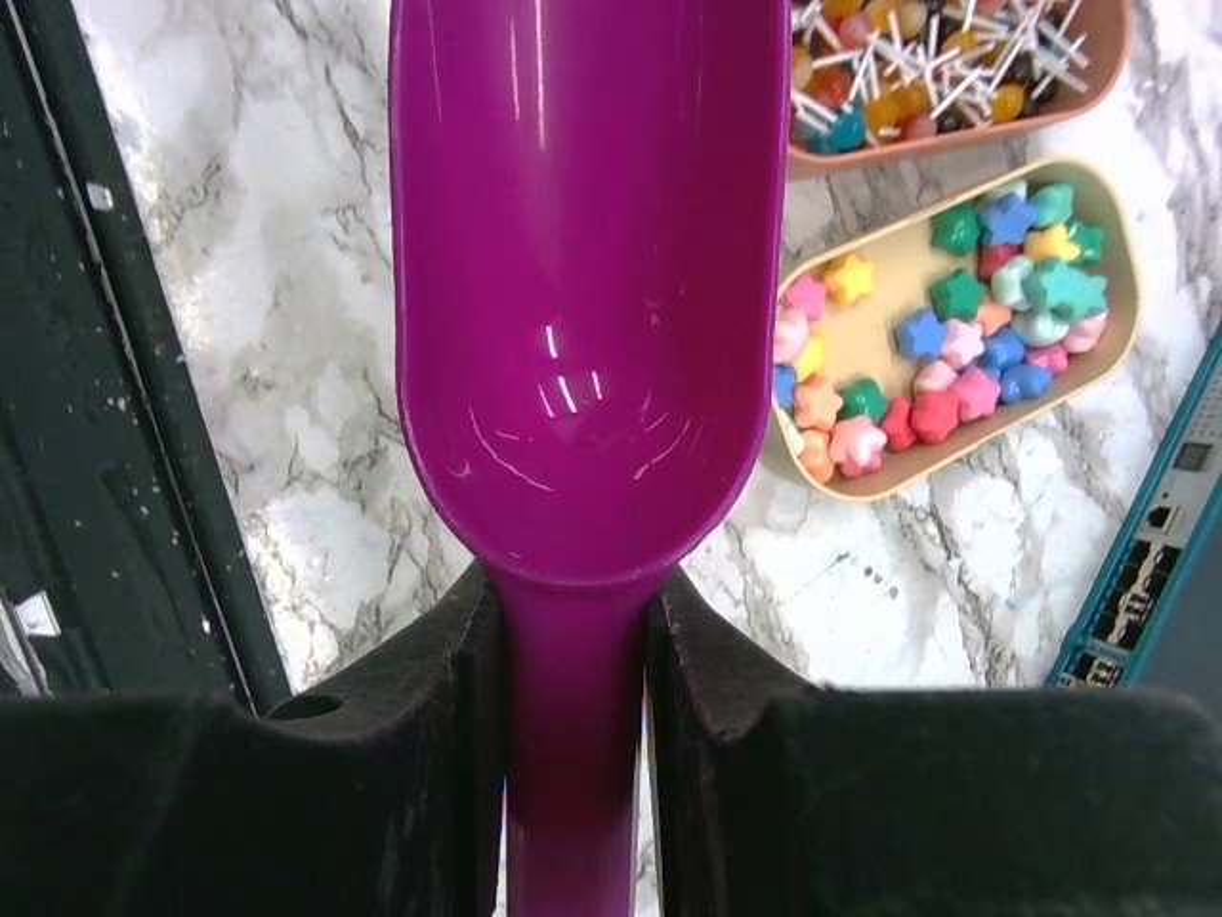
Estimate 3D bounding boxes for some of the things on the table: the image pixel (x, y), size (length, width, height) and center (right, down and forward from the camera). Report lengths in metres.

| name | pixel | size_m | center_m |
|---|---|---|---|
| beige oval bowl | [858, 339] | [0.179, 0.106, 0.042] | [0.149, -0.057, 0.334] |

